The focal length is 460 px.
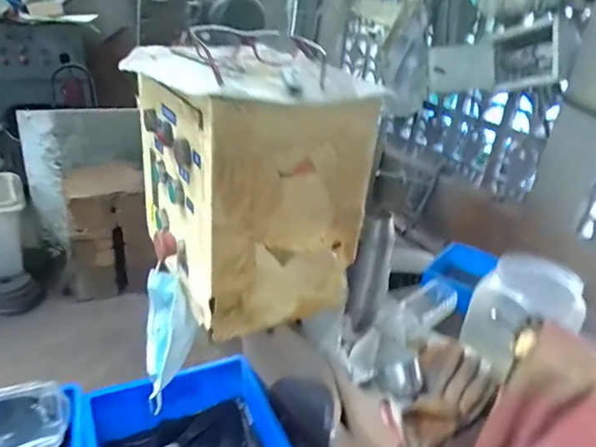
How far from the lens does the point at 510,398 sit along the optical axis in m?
0.513

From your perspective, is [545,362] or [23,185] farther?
[23,185]

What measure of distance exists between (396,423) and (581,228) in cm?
221.8

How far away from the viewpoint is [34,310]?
201.9 centimetres

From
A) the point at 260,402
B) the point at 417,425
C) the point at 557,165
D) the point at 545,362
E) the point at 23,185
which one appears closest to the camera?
the point at 545,362

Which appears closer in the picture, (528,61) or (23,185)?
(23,185)

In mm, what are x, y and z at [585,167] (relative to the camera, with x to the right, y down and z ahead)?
(1413, -275, 2331)

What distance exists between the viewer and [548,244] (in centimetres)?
248.8

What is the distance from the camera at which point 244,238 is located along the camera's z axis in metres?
0.496

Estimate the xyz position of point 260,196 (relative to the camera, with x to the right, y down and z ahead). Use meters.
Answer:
(-0.040, -0.029, 0.487)

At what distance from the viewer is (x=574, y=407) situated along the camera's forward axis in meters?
0.464

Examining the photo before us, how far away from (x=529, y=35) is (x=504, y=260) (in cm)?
218.8

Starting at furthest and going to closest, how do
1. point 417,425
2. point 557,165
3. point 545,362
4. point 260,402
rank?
point 557,165
point 260,402
point 417,425
point 545,362

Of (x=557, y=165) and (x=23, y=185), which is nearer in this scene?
(x=23, y=185)

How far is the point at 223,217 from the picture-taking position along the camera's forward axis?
1.559 ft

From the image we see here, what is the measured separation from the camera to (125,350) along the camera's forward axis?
5.955 feet

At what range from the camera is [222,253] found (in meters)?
0.496

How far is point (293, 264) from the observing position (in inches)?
21.61

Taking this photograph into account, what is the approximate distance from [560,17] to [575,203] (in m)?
0.915

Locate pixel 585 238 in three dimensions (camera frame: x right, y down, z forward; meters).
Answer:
(1.422, 0.072, 2.345)

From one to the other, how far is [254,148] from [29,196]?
233.9 cm

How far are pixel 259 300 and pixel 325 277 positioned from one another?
92 millimetres

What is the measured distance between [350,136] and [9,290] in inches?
77.57
